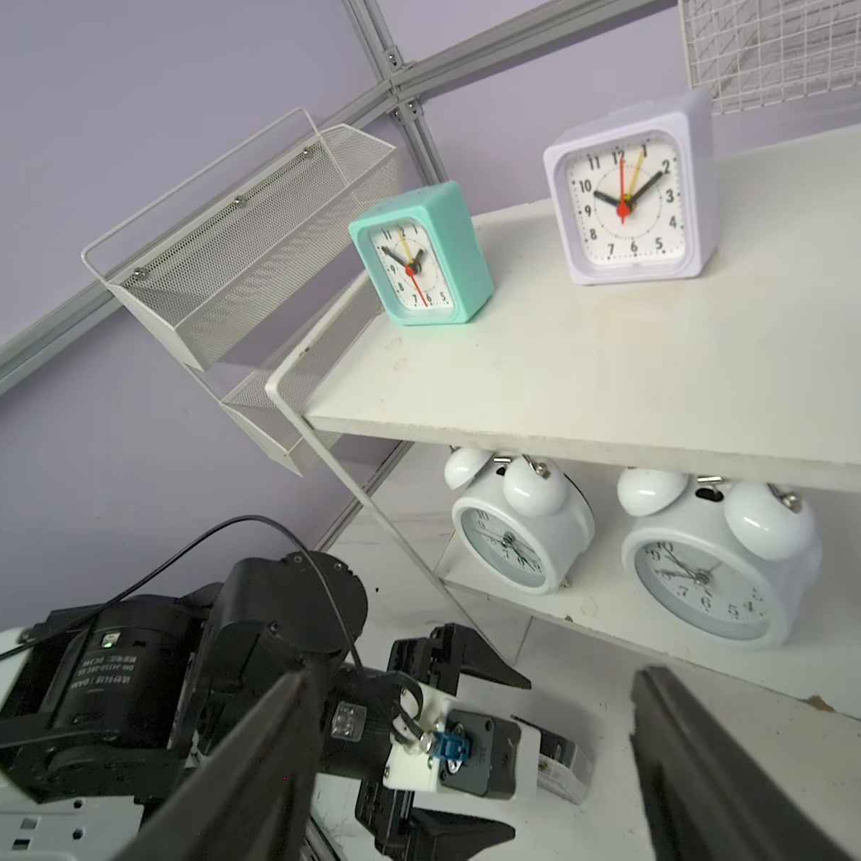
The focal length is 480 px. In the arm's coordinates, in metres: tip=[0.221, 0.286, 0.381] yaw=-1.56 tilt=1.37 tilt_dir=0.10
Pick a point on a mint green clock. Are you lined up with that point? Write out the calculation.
Mint green clock: pixel (414, 237)
Where the gripper would land, going straight down: (529, 755)
Offset right in the picture: about -0.025 m
Offset up in the picture: about 0.205 m
Picture right, in the arm's axes = (cos(yaw), sin(yaw)) = (cos(-1.56), sin(-1.56)) = (0.011, -1.000)
Picture up, in the arm's axes = (-sin(yaw), cos(yaw)) = (1.000, 0.011)
Move = offset right * picture right + offset up * picture up = -0.025 * (0.011, -1.000) + 0.205 * (1.000, 0.011) = (0.205, 0.027) m
New position = tip + move = (0.221, 0.286) + (0.205, 0.027) = (0.426, 0.313) m
Length of the move = sqrt(0.205^2 + 0.027^2) = 0.207 m
Lined up (within 0.02 m)? 0.207 >= 0.02, so no
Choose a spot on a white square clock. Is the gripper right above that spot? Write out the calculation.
White square clock: pixel (629, 166)
Where the gripper would land, going straight down: (529, 755)
Offset right in the picture: about 0.077 m
Offset up in the picture: about 0.170 m
Picture right, in the arm's axes = (cos(yaw), sin(yaw)) = (cos(-1.56), sin(-1.56)) = (0.011, -1.000)
Picture up, in the arm's axes = (-sin(yaw), cos(yaw)) = (1.000, 0.011)
Move = offset right * picture right + offset up * picture up = 0.077 * (0.011, -1.000) + 0.170 * (1.000, 0.011) = (0.171, -0.075) m
New position = tip + move = (0.221, 0.286) + (0.171, -0.075) = (0.392, 0.211) m
Length of the move = sqrt(0.171^2 + (-0.075)^2) = 0.187 m
Lined up (within 0.02 m)? 0.187 >= 0.02, so no
